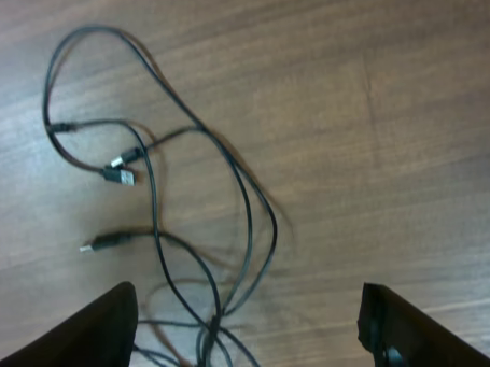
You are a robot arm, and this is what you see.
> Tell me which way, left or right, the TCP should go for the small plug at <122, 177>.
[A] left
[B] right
[A]
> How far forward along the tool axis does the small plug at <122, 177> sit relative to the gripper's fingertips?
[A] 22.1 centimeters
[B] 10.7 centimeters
[A]
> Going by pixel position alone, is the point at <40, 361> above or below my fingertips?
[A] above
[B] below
[B]
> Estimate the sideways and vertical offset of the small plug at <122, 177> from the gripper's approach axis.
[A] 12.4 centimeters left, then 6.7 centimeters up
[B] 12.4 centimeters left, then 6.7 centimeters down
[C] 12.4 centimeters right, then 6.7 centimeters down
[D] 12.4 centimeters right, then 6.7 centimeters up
[B]
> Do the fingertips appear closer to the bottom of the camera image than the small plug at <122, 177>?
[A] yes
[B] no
[A]
